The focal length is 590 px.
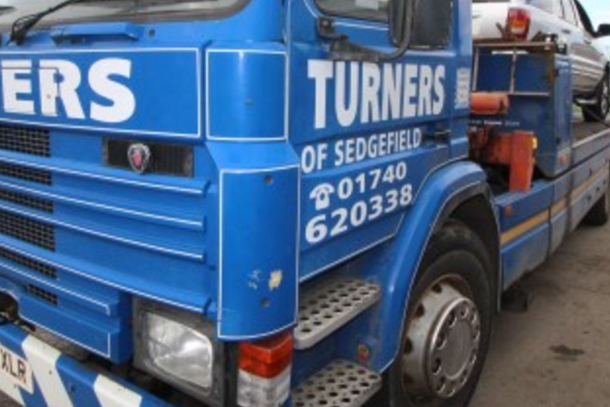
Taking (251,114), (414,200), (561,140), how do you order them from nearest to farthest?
(251,114)
(414,200)
(561,140)

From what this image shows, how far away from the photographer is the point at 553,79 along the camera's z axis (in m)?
3.76

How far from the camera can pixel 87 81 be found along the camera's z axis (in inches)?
69.5

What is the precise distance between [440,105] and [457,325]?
95 centimetres

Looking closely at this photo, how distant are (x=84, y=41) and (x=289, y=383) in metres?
1.20

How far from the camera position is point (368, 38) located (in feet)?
6.55

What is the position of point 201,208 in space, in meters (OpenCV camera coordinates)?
(-0.28, 0.01, 1.60)

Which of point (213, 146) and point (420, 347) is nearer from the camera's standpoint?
point (213, 146)

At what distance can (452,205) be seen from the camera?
2.55m

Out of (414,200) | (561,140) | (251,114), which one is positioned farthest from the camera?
(561,140)

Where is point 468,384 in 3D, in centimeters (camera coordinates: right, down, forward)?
(76, 83, 284)

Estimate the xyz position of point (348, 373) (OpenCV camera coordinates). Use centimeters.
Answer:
(15, 58, 212)

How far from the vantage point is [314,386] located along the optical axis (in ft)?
6.69

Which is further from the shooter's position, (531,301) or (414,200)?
(531,301)

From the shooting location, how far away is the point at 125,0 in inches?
71.5

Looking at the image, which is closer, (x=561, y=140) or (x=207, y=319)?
(x=207, y=319)

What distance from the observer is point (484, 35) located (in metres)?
5.76

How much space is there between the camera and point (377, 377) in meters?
2.11

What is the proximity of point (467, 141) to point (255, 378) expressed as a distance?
1763 mm

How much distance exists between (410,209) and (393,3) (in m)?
0.88

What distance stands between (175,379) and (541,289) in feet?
12.7

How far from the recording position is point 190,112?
5.18 ft

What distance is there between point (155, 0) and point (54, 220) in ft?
2.62
